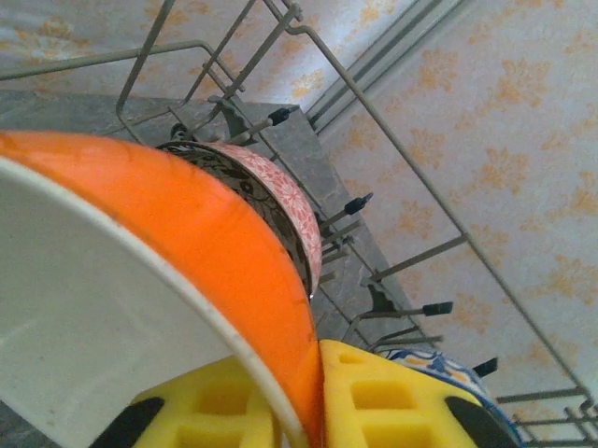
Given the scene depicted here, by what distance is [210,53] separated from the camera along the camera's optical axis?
0.903 feet

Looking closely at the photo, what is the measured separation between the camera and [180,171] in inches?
2.81

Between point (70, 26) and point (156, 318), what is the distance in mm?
234

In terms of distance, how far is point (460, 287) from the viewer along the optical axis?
0.476 metres

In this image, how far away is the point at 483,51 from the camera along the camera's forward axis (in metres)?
0.403

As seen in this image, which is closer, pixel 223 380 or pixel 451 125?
pixel 223 380

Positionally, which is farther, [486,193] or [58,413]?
[486,193]

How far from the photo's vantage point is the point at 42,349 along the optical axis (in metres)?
0.120

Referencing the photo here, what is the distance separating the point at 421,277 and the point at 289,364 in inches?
18.80

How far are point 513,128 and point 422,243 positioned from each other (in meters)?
0.178

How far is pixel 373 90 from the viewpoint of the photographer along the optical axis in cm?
48.8

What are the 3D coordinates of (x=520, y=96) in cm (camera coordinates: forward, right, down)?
(39.1, 23.6, -13.5)

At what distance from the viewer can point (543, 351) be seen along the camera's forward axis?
1.408 feet

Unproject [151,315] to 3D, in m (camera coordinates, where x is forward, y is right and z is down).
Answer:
(0.114, -0.048, 0.030)

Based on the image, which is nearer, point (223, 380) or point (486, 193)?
point (223, 380)

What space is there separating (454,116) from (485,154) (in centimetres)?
5.9

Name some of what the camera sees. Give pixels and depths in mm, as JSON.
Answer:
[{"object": "orange bowl", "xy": [214, 233], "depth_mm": 65}, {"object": "pink-patterned bowl", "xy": [290, 205], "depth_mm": 157}]

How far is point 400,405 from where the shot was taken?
0.231 feet
